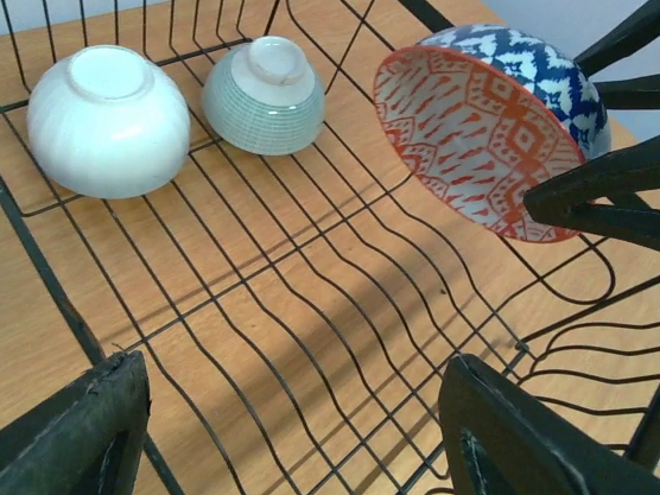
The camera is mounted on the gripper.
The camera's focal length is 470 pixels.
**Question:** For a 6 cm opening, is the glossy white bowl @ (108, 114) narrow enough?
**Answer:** no

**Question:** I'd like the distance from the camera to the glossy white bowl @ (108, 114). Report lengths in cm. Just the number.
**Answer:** 30.3

